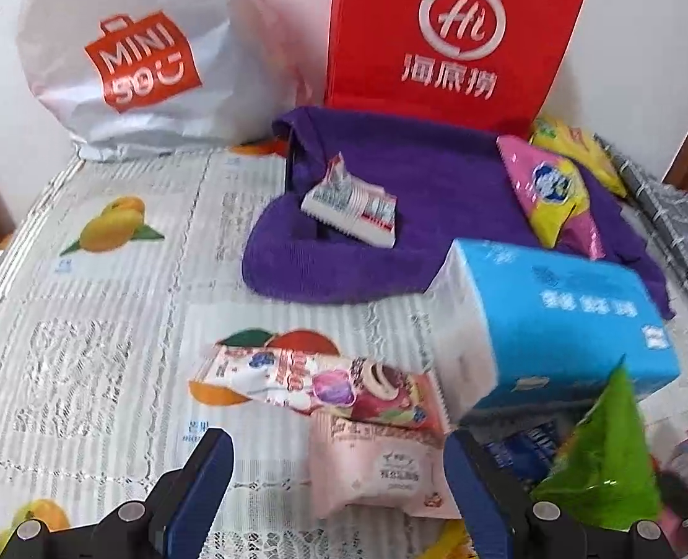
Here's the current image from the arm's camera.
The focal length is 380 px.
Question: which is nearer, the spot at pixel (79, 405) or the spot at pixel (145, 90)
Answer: The spot at pixel (79, 405), I think.

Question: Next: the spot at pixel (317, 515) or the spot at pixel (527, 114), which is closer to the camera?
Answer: The spot at pixel (317, 515) is closer.

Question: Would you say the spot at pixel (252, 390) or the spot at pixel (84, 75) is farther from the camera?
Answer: The spot at pixel (84, 75) is the farther one.

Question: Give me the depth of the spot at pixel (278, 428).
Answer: 6.8 inches from the camera.

